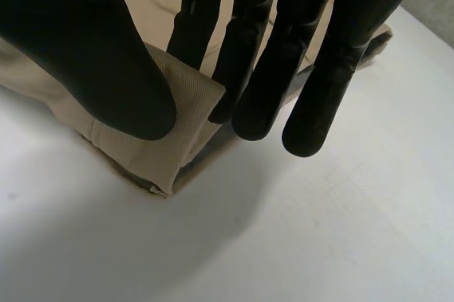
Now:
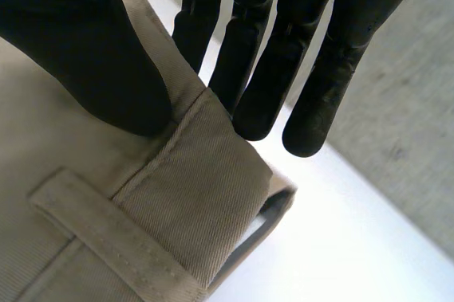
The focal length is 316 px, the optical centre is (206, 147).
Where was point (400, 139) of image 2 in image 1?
out of view
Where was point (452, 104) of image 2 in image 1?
out of view
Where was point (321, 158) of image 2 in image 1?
[401, 22]
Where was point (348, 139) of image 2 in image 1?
[433, 4]
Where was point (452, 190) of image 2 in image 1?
out of view
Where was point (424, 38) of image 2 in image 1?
out of view
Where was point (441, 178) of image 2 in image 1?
out of view
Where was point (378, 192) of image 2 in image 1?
out of view
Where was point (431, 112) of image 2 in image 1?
out of view
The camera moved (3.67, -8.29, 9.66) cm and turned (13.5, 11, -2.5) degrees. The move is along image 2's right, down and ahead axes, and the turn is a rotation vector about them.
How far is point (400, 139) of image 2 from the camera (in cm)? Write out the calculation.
Same point in image 1: out of view, so can't triangulate
Estimated depth ~ 54.2 cm
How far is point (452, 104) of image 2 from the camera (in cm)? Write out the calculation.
Same point in image 1: out of view, so can't triangulate
Estimated depth ~ 49.5 cm
